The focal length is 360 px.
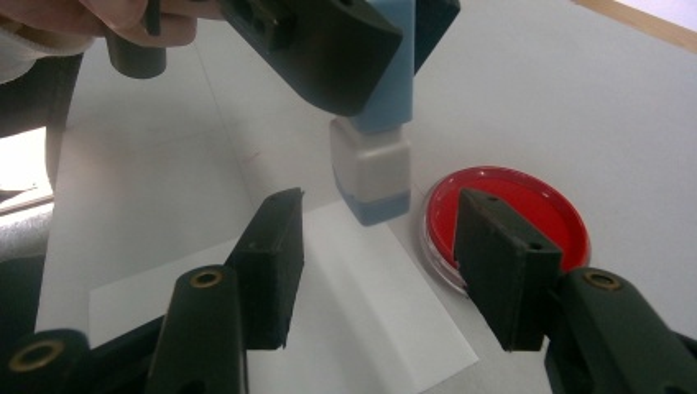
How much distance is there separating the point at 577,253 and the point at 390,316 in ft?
0.29

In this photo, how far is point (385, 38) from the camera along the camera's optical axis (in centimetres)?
6.4

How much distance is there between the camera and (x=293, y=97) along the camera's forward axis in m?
0.27

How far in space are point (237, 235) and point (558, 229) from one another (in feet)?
0.53

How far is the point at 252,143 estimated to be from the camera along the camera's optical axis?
0.24 meters

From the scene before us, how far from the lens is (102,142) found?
24.3cm

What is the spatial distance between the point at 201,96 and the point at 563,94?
0.28m

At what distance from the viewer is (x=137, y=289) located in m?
0.17

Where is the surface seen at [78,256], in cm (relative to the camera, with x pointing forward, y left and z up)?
(18.4, 14.0, -3.2)

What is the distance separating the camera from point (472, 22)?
35.4cm

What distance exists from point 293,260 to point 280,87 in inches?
8.89

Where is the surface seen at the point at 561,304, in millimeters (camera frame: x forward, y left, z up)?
(65, -39, -20)

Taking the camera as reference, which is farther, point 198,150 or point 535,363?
point 198,150

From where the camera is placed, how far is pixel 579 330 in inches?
2.27

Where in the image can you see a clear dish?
[541,207]

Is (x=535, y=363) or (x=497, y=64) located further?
(x=497, y=64)

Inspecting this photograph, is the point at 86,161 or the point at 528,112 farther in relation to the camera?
the point at 528,112

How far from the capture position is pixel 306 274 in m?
0.17
